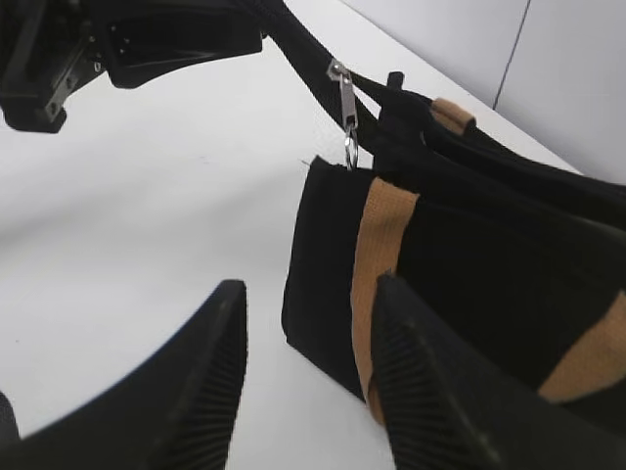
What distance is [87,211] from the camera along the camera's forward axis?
1.609 feet

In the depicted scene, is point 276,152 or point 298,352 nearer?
point 298,352

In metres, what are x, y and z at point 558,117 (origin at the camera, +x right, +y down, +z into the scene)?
(0.277, -0.114, 0.551)

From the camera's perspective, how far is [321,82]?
239 millimetres

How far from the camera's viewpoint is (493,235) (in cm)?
24.0

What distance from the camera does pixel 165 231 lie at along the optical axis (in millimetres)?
472

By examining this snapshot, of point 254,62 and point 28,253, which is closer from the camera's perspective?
point 28,253

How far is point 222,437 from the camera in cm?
9.5

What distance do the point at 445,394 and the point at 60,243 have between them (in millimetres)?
476

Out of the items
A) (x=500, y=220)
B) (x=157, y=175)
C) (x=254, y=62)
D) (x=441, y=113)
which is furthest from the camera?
(x=254, y=62)

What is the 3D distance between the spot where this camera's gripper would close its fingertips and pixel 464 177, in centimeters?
15.0

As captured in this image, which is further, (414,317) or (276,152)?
(276,152)

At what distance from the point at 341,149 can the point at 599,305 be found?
347 millimetres

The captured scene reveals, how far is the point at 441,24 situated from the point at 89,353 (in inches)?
22.12

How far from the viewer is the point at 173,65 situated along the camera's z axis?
236 mm

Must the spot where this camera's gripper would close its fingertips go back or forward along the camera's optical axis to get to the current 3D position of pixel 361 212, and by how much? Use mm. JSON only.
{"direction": "forward", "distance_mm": 141}

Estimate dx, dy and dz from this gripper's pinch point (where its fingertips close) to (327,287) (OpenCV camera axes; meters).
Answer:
(0.009, 0.020, 0.189)

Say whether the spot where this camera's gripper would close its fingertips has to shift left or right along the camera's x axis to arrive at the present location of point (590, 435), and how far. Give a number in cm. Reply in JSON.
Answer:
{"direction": "right", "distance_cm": 3.6}

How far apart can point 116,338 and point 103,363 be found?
0.022m

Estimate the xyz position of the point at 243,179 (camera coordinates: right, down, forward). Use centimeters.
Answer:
(-7.7, -4.0, 51.0)

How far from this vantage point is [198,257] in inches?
17.77

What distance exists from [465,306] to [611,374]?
0.071 metres

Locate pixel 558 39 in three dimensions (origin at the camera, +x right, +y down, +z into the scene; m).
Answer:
(0.257, -0.188, 0.512)

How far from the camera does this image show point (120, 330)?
1.340 feet

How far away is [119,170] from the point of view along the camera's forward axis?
1.723ft

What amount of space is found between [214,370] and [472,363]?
0.147ft

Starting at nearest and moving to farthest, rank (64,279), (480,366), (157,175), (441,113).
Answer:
(480,366) → (441,113) → (64,279) → (157,175)
